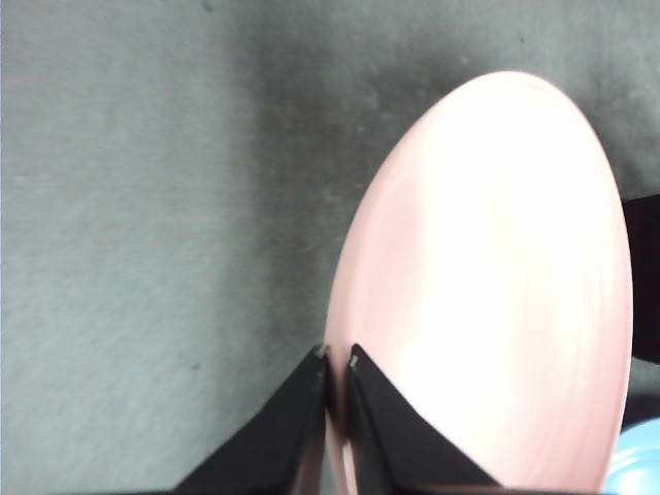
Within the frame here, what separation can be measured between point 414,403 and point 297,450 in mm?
87

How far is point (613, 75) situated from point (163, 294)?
1.251 ft

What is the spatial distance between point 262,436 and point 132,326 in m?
0.260

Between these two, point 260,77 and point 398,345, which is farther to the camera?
point 260,77

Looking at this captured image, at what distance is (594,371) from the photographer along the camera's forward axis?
0.752 ft

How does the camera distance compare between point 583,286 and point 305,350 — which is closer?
point 583,286

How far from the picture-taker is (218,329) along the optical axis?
12.52 inches

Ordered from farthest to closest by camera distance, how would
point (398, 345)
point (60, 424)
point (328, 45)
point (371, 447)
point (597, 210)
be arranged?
point (328, 45), point (60, 424), point (597, 210), point (398, 345), point (371, 447)

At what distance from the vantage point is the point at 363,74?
0.343 meters

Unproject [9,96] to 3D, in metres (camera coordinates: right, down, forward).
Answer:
(-0.213, -0.099, 0.305)

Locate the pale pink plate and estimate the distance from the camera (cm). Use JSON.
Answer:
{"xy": [496, 289], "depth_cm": 20.0}

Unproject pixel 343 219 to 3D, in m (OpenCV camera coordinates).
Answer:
(0.004, -0.021, 0.336)

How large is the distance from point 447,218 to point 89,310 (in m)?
0.247

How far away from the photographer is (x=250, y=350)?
12.61 inches

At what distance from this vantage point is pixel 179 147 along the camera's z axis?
1.050 ft

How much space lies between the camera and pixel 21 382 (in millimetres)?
298

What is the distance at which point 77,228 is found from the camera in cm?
30.7

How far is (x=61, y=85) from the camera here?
0.310 meters
